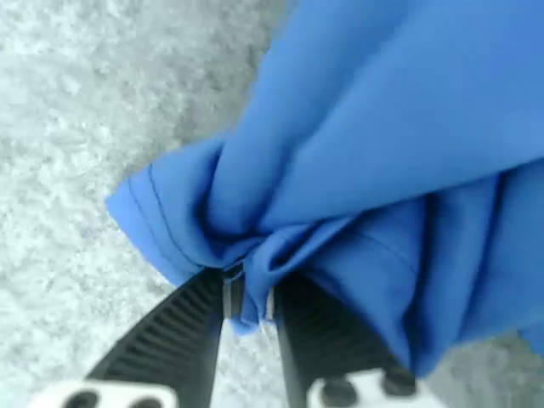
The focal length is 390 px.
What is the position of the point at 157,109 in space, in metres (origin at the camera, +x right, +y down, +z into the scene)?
(-0.031, -0.027, 0.112)

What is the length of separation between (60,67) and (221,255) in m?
0.07

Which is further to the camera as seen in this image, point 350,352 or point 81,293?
point 81,293

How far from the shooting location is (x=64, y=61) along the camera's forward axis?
4.14 inches

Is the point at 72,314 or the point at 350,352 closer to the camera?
the point at 350,352

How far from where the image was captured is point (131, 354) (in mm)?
88

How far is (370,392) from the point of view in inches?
2.92

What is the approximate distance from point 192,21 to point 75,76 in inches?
1.40

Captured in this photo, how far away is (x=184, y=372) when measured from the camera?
8.5 centimetres

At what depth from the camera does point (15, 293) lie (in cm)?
12.8

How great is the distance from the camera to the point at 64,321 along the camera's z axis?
133mm

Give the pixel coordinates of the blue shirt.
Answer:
(382, 127)

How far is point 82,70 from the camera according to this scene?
0.11m

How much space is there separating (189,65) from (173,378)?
0.08m

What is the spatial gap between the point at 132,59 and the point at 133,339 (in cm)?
7.3

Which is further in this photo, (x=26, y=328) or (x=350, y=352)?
(x=26, y=328)

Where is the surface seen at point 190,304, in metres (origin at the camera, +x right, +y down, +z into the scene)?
(-0.019, 0.027, 0.103)

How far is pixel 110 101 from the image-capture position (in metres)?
0.11
